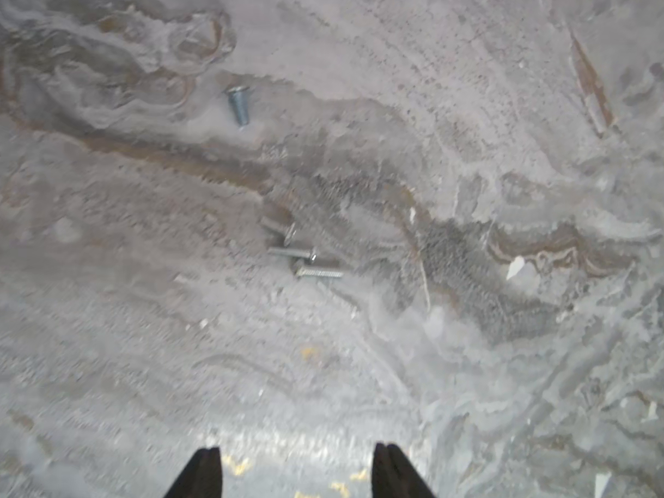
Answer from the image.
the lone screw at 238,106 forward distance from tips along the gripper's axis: 4 in.
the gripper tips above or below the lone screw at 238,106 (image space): Below.
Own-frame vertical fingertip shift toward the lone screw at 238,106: Up.
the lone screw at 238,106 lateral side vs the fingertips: Left.
